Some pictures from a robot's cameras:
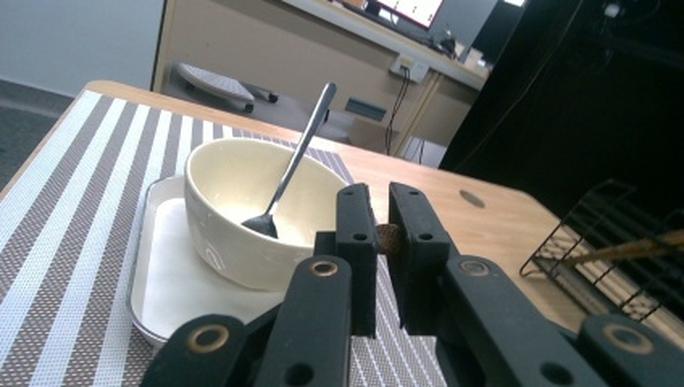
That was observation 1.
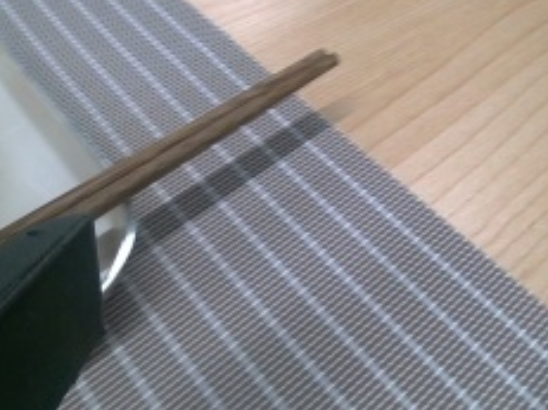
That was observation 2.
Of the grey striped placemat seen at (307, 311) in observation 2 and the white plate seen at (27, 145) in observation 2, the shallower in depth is the grey striped placemat.
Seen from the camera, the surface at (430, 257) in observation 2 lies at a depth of 16 centimeters.
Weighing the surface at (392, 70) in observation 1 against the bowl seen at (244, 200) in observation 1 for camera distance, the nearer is the bowl seen at (244, 200) in observation 1.
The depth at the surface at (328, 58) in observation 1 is 151 centimeters.
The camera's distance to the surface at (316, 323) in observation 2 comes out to 15 centimeters.
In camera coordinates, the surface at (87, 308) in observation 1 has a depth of 19 centimeters.
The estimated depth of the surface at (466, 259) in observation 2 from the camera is 16 centimeters.
